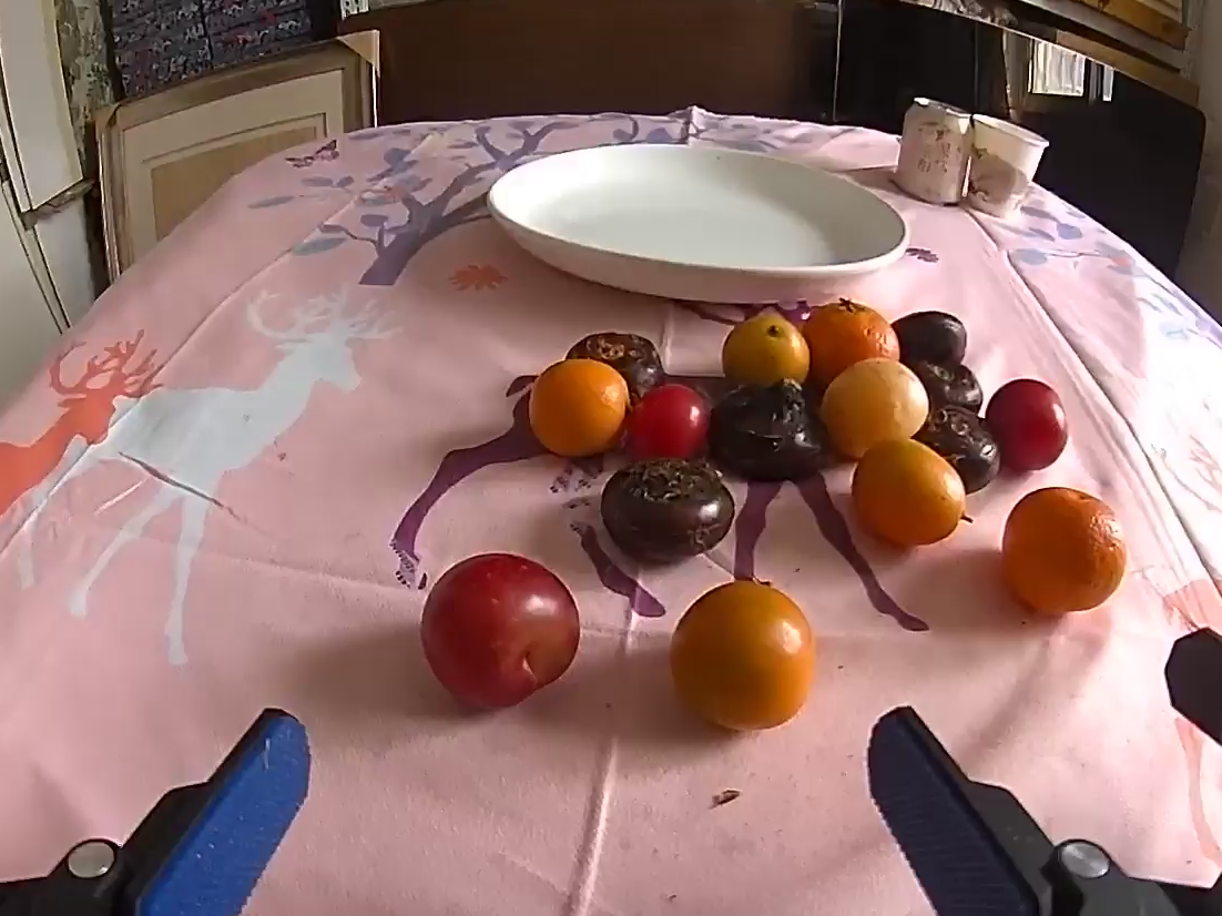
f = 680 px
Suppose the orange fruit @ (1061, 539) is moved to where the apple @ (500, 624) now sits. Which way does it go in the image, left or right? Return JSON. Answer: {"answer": "left"}
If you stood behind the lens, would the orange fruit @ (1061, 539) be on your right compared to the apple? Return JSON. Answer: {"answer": "yes"}
